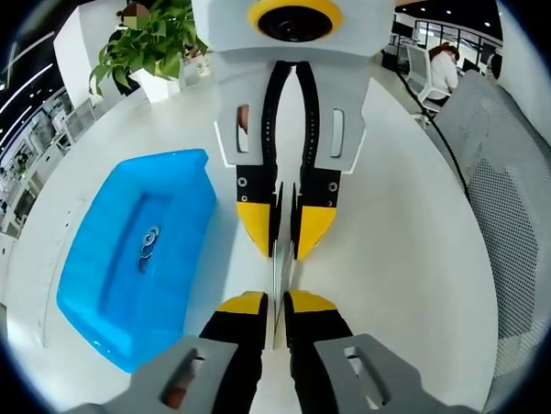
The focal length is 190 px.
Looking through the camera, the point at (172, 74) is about 35.4cm away.
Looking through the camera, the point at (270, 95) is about 9.0cm away.
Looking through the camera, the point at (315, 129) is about 9.4cm away.
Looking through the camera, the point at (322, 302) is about 8.6cm away.
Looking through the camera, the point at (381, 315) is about 10.5cm away.
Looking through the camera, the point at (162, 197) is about 18.7cm away.
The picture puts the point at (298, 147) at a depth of 22.0cm.
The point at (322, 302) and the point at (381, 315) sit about 6.1cm from each other.
